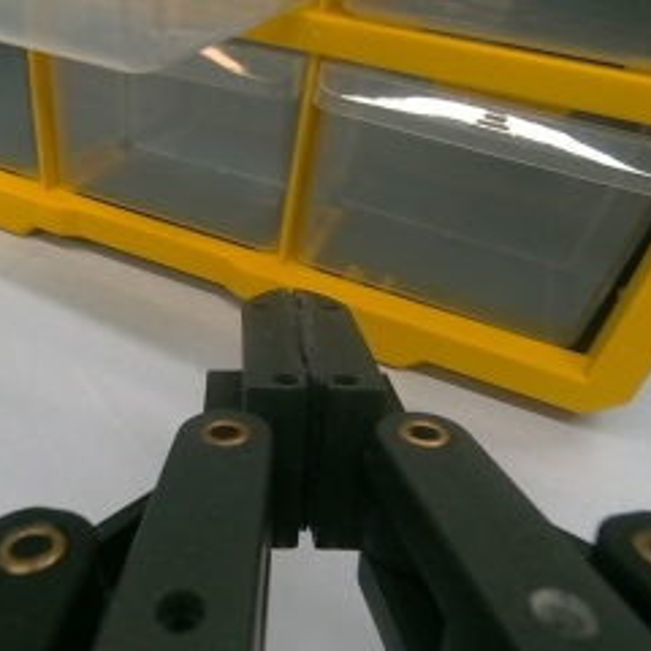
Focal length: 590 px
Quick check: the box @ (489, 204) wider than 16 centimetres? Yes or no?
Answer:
no
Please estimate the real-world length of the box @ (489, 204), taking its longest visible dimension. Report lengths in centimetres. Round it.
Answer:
11 centimetres end to end.
